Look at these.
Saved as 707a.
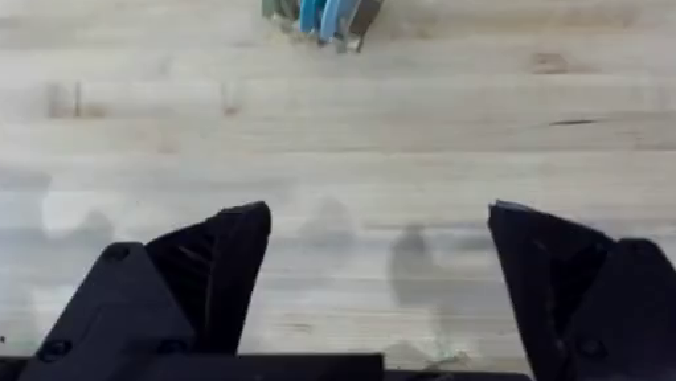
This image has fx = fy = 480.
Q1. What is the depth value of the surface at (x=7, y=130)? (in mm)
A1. Estimated at 649mm.

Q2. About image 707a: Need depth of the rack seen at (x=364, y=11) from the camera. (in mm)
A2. Maybe 579mm.

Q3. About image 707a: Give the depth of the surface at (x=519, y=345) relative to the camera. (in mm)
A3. About 520mm.

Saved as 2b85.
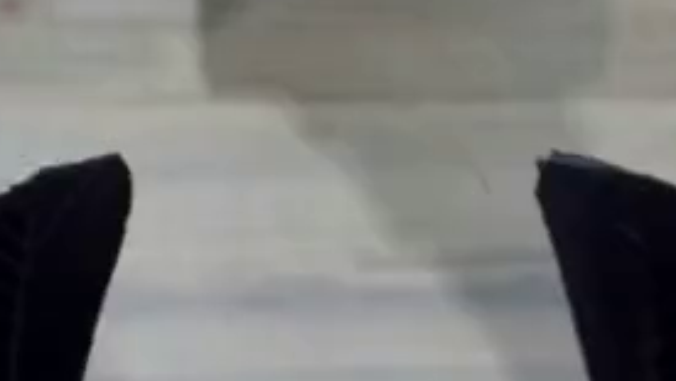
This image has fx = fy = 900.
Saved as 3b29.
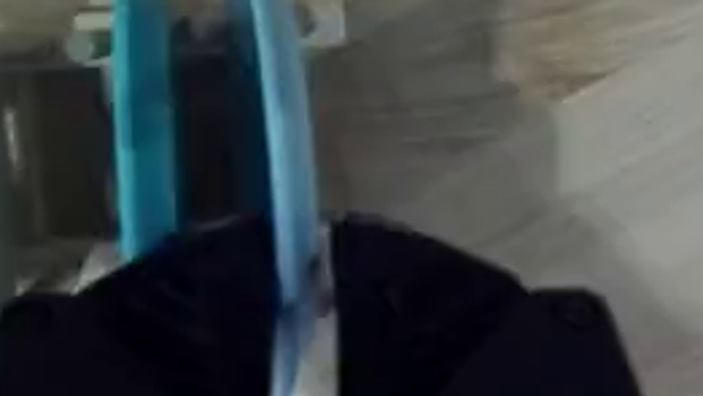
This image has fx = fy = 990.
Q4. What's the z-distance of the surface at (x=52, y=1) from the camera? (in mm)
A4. Looks like 292mm.

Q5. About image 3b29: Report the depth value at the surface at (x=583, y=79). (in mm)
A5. The depth is 303mm.

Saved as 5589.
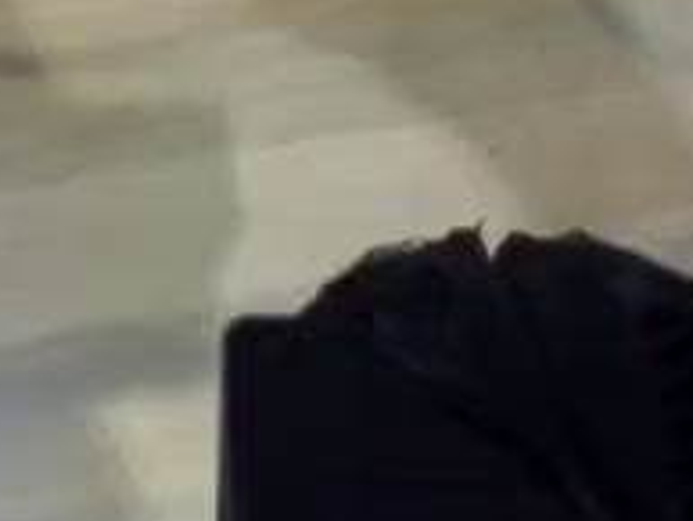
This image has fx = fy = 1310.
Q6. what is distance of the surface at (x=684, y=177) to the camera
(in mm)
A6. 474mm or so.

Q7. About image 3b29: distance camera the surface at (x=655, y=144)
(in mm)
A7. 307mm.

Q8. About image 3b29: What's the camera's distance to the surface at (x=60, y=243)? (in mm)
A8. I'd say 300mm.

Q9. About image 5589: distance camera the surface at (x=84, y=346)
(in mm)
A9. That's 390mm.

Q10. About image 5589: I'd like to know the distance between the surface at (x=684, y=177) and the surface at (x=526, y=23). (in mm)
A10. roughly 85mm

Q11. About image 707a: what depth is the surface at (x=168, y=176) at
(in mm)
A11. The camera is 607mm from the surface at (x=168, y=176).

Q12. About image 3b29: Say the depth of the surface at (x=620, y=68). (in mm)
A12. It's about 303mm away.

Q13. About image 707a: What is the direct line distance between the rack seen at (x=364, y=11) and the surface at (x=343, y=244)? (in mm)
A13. It's about 281mm.

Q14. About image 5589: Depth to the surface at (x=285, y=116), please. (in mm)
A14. Looks like 405mm.

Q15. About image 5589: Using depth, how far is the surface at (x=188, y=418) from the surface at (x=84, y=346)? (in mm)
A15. Roughly 42mm in a straight line.

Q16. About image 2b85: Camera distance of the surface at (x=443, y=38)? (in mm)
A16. The surface at (x=443, y=38) sits about 439mm away.

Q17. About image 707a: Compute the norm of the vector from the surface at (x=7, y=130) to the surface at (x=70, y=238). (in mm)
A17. My estimate is 169mm.

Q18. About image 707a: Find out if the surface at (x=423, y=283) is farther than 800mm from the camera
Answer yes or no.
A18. No.

